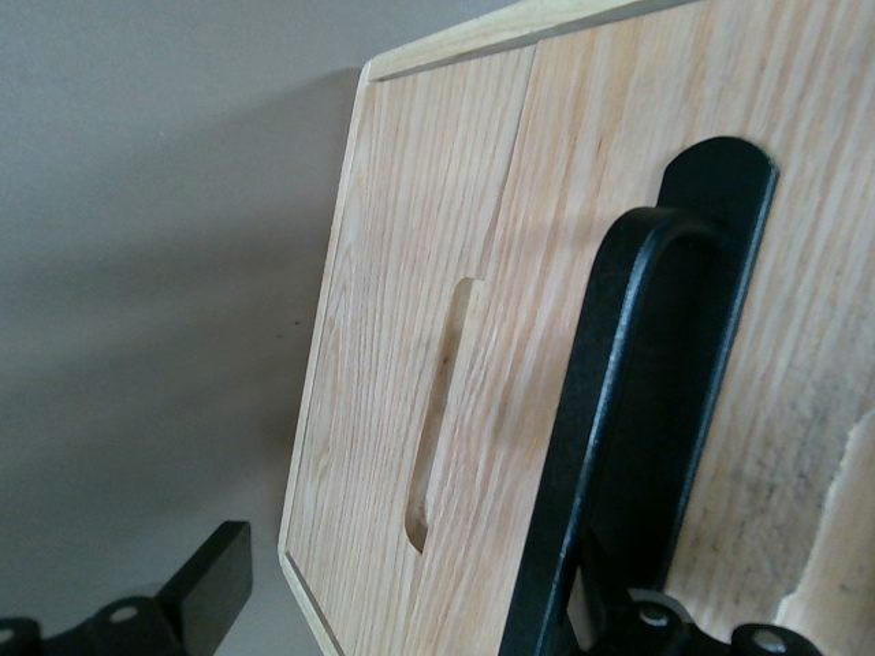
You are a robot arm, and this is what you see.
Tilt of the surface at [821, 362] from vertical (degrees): 0
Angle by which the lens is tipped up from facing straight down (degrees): 38
